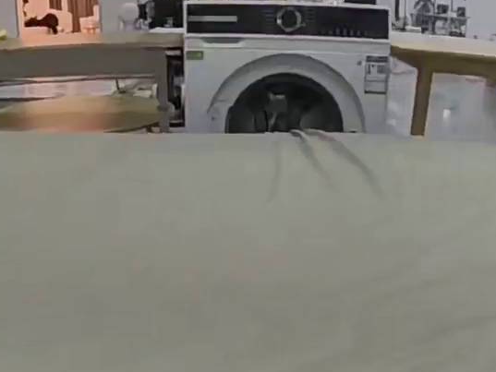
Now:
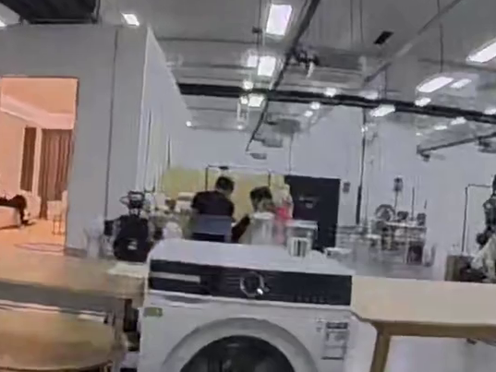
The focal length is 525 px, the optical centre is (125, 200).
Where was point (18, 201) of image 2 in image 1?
[50, 20]
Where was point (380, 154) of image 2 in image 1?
out of view
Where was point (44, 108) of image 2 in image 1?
out of view
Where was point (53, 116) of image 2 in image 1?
out of view
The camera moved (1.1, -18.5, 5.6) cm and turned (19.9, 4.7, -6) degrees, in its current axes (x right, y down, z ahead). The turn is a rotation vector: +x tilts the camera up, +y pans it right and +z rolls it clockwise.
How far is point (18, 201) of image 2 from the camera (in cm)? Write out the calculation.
Match in image 1: (50, 20)
Lens distortion: too large to triangulate
Depth by eye ≈ 706.0 cm
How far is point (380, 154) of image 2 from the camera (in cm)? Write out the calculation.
Match in image 1: out of view, so can't triangulate
Depth by eye ≈ 751.7 cm
